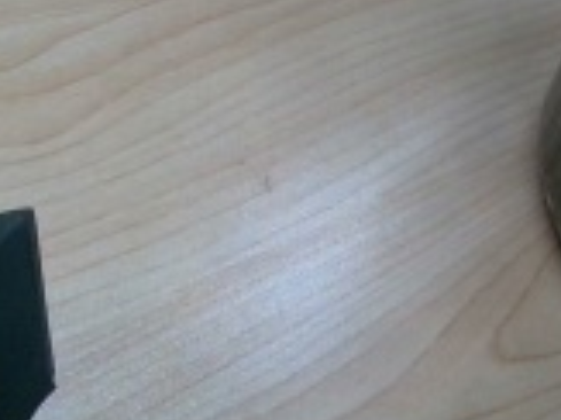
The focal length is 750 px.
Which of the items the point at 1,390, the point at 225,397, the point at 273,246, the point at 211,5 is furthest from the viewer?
the point at 211,5

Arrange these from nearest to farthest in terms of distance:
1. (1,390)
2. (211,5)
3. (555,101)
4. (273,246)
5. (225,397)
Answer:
1. (1,390)
2. (225,397)
3. (273,246)
4. (555,101)
5. (211,5)

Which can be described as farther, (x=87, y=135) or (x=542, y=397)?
(x=87, y=135)

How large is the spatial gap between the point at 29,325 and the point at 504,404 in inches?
3.74

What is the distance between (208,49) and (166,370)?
0.094 meters

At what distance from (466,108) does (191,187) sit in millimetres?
82

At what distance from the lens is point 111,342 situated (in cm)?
13.9

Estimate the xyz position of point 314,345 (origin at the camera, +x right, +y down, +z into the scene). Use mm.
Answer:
(7, 27, 146)

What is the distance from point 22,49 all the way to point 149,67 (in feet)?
0.098

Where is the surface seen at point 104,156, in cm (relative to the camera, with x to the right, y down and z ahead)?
(-3.8, -1.2, 16.8)

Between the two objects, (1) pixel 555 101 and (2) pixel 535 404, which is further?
(1) pixel 555 101

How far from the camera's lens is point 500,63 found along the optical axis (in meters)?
0.219

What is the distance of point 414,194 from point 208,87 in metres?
0.058

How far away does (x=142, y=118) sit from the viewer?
0.177 metres

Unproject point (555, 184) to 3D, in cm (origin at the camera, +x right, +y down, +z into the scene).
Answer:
(6.7, -0.6, 17.6)

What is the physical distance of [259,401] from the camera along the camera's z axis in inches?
5.38

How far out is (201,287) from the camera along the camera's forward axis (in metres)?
0.150

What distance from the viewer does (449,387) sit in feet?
0.475

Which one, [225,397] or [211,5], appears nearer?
[225,397]

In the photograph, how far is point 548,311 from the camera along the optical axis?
16.1 cm

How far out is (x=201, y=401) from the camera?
135 mm

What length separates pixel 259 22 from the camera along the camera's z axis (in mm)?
210

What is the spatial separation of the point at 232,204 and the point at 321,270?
0.025 metres
